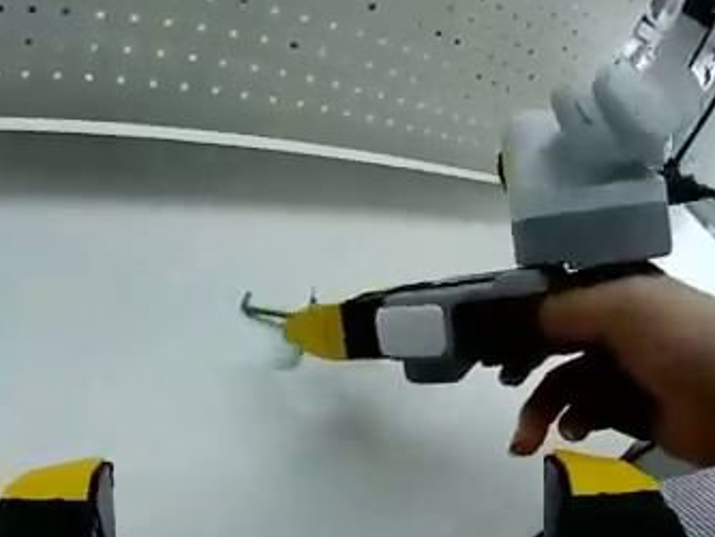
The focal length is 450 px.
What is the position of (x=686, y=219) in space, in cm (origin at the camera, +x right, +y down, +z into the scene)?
(121.9, -16.5, 134.5)

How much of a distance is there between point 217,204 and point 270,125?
0.106m

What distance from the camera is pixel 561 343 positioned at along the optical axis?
16.2 centimetres

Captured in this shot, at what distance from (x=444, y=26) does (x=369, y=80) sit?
0.289 feet

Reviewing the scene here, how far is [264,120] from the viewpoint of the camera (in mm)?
375

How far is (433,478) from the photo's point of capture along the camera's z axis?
0.235 m

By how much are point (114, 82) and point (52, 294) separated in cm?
17.6

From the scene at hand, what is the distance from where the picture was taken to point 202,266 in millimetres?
271

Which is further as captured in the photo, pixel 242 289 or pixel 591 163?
pixel 242 289

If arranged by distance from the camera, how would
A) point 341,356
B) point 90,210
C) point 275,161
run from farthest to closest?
point 275,161 → point 90,210 → point 341,356

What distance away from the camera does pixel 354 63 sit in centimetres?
36.5

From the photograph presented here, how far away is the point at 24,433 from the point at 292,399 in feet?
0.458

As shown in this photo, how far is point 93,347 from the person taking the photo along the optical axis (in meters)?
0.200

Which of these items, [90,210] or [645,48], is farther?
[645,48]

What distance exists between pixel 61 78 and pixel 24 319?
190mm

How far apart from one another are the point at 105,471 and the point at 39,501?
0.026 meters

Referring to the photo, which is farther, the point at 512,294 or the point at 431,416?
the point at 431,416

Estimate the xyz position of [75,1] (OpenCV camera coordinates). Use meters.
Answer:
(-0.189, -0.182, 0.225)

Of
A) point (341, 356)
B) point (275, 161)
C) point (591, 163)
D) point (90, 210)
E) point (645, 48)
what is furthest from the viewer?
point (645, 48)

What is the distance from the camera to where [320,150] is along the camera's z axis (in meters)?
0.435

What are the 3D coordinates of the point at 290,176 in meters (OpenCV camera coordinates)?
(-0.058, -0.079, 0.382)

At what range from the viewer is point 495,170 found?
56.7 cm

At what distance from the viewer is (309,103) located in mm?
381
